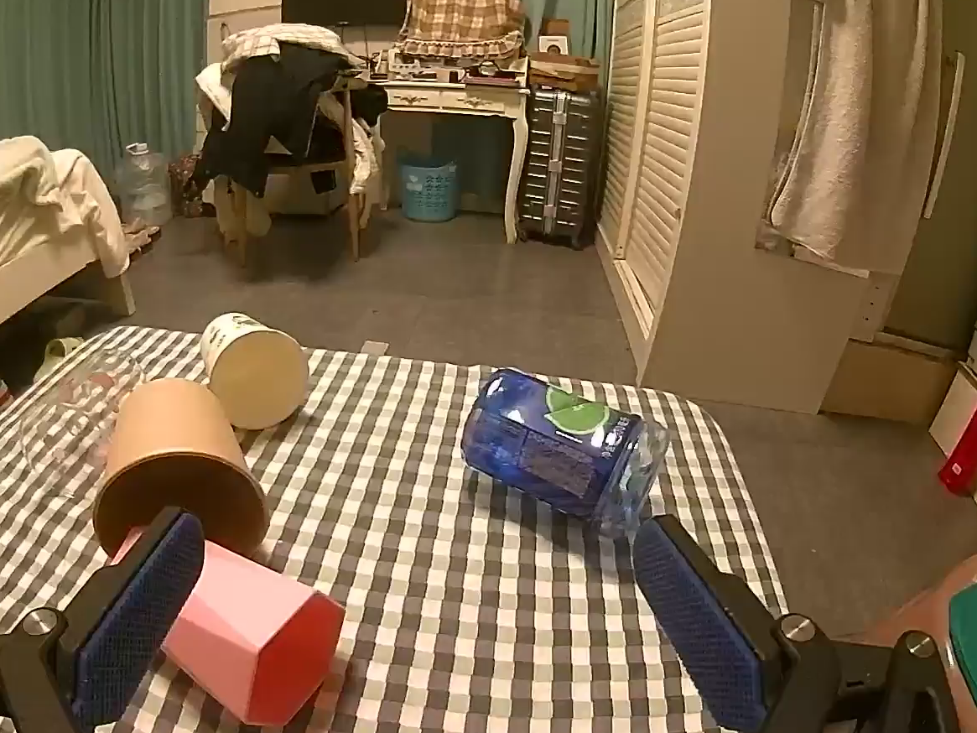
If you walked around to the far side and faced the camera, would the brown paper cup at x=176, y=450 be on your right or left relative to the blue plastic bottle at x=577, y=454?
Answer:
Right.
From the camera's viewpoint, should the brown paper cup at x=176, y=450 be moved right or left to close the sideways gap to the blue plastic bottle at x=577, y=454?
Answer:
Right.
